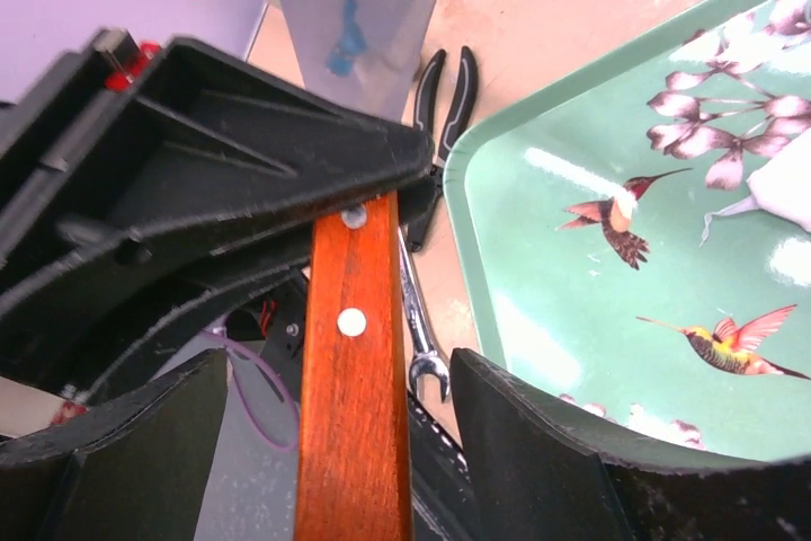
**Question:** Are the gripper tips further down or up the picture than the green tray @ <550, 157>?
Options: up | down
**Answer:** down

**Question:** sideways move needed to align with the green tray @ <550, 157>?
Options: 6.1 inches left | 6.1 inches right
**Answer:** 6.1 inches right

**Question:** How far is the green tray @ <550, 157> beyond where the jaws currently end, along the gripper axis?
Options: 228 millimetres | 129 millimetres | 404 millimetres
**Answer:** 228 millimetres

